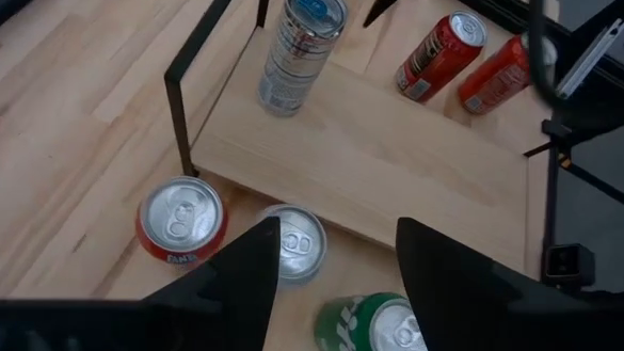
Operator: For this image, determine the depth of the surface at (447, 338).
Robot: ~77 mm
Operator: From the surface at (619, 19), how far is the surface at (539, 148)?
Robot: ~323 mm
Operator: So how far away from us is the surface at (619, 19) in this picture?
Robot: ~580 mm
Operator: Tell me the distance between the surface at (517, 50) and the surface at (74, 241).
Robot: ~555 mm
